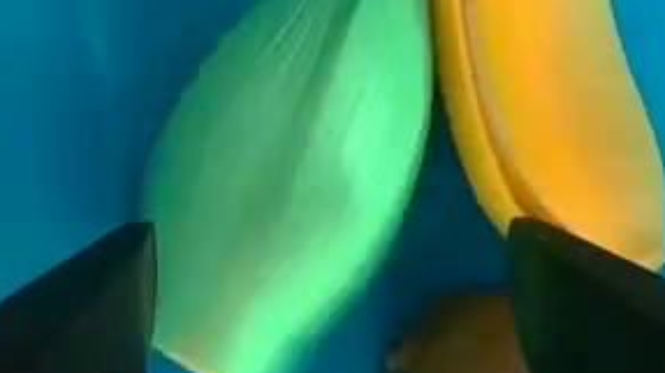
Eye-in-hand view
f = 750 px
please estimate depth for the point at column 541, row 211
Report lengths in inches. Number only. 5.7
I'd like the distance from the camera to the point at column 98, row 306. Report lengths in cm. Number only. 7.9
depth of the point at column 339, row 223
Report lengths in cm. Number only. 13.1
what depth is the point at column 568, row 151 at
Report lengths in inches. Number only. 5.5
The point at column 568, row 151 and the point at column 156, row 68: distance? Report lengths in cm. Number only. 9.5
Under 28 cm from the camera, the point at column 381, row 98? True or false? true
